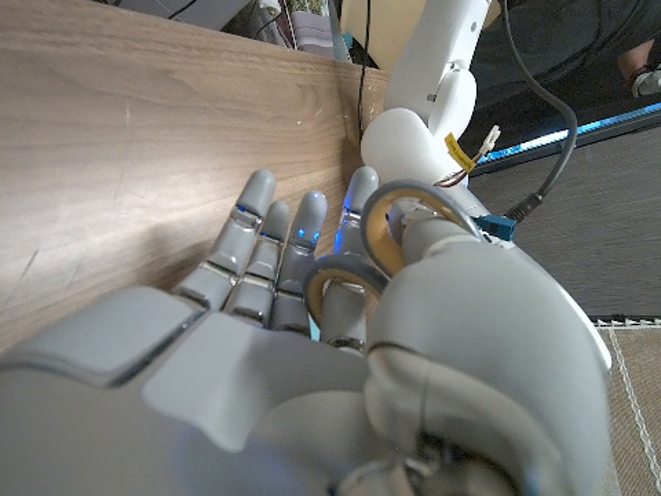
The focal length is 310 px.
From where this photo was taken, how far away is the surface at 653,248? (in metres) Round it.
1.41 metres
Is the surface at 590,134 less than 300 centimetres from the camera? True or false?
True
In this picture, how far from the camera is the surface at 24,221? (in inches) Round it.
5 inches
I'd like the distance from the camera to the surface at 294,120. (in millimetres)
290 millimetres
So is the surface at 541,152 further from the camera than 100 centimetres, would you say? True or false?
True
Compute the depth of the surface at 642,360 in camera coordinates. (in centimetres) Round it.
68 centimetres
